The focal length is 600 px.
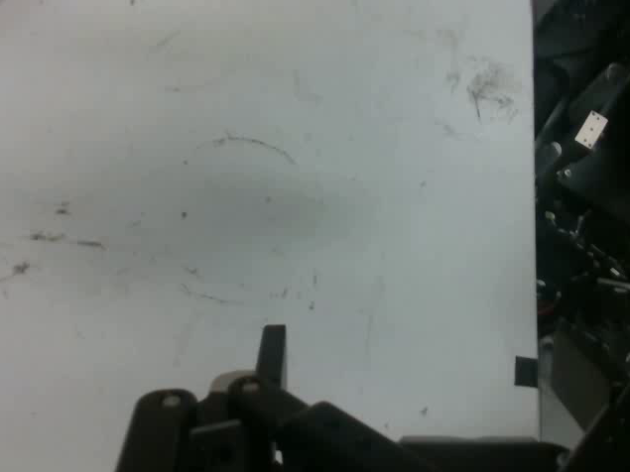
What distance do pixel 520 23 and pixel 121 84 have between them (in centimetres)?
26.7

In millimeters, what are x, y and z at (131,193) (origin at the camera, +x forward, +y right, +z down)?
(368, -112, -26)

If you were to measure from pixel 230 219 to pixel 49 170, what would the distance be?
115mm

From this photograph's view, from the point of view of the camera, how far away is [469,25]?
405 millimetres

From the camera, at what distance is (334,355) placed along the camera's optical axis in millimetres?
353

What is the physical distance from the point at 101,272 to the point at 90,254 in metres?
0.013

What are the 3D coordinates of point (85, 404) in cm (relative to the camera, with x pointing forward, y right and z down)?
(34.1, -12.9, 9.5)

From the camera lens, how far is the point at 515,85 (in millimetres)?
397

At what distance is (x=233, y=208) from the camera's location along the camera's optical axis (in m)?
0.368

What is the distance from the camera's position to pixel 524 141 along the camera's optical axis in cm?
39.0

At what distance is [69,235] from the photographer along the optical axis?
361mm

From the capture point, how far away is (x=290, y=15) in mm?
399

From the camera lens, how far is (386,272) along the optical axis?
1.193ft

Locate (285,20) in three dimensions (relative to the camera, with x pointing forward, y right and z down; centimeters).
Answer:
(39.8, -2.0, -14.3)

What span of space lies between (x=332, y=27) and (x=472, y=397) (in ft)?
0.820

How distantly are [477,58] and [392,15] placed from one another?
63 millimetres

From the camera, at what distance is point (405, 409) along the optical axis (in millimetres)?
348

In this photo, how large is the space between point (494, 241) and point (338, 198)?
99 millimetres
